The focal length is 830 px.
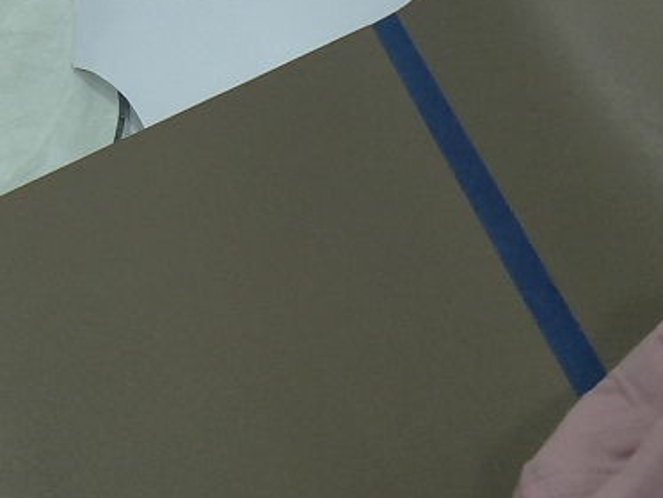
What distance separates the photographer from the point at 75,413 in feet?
0.868

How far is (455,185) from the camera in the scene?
267mm

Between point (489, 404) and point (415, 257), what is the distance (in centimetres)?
5.4

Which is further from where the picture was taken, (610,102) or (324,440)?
(610,102)

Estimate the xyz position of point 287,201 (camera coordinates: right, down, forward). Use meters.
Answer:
(-0.015, -0.016, 0.283)

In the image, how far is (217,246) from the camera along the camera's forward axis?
0.926 ft

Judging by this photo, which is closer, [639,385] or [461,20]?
[639,385]

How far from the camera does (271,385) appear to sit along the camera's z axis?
250mm

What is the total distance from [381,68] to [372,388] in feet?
0.404

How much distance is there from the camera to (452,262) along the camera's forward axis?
0.253 metres

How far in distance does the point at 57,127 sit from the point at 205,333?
27.4cm

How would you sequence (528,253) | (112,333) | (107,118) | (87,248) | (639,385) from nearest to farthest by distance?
(639,385)
(528,253)
(112,333)
(87,248)
(107,118)

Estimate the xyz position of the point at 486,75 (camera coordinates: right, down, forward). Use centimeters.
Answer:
(5.3, -5.9, 28.5)

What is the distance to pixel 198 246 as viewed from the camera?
28.5 cm

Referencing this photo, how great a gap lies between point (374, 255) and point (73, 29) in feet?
1.156

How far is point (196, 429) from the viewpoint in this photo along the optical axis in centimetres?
24.9

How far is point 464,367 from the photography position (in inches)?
9.23

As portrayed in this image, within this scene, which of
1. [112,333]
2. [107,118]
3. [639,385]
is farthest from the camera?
[107,118]

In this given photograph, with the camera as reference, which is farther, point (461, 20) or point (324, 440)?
point (461, 20)

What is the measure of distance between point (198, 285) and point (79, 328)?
0.044 m

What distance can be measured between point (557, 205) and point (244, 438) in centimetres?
11.8

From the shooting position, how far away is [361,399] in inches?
9.40

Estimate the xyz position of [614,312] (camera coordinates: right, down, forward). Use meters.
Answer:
(0.079, 0.018, 0.230)
